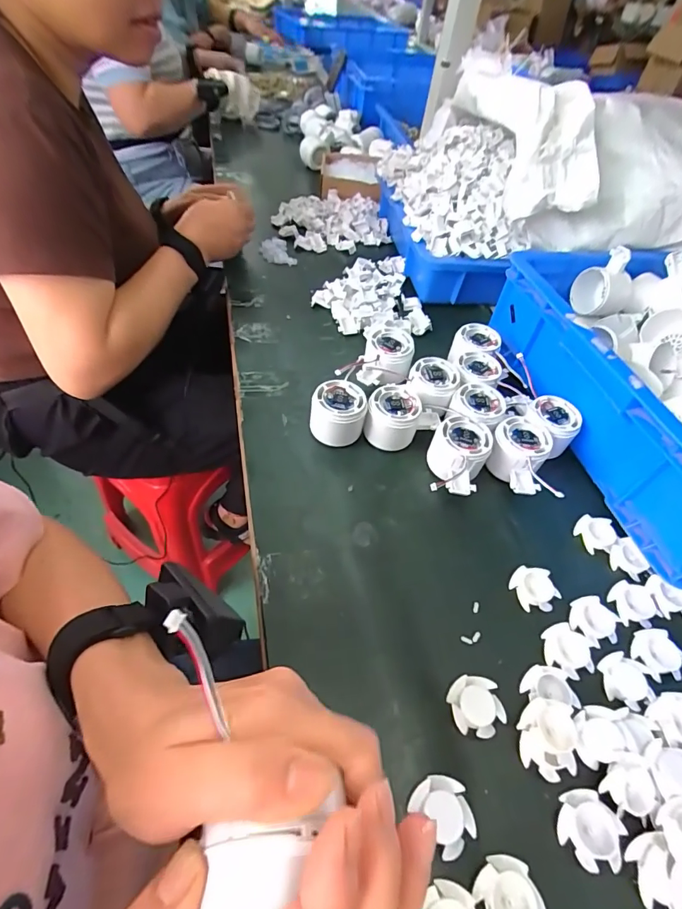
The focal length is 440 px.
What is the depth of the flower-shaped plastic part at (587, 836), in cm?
28.8
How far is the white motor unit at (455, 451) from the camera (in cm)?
45.6
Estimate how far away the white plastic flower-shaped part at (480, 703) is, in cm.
33.3
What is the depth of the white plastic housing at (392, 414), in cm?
48.4
